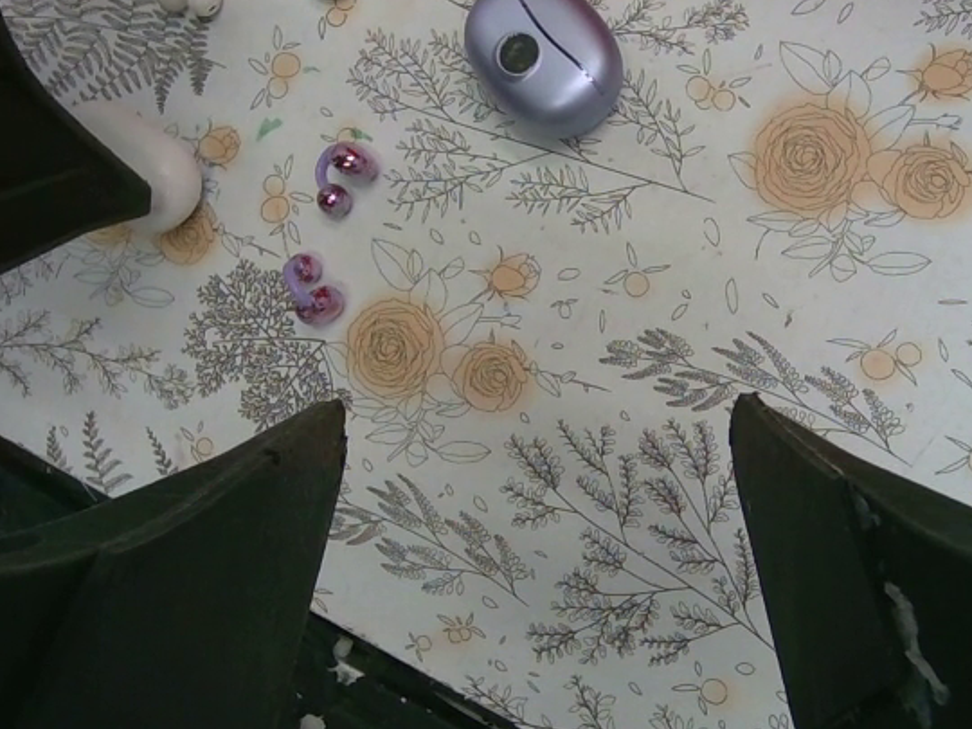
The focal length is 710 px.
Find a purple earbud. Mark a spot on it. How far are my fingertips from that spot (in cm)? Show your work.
Where the fingertips would meet: at (537, 417), depth ≈ 14.9 cm
Purple earbud: at (350, 157), depth ≈ 27.1 cm
Forward = object depth - fingertip depth = 27.1 - 14.9 = 12.2 cm
Right of the fingertips ≈ -7.3 cm
Down from the fingertips ≈ -8.4 cm
Total distance = √(forward² + right² + down²) = √(12.2² + (-7.3)² + (-8.4)²) = 16.5 cm
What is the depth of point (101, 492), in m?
0.297
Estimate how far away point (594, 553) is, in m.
0.260
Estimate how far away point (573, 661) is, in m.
0.259
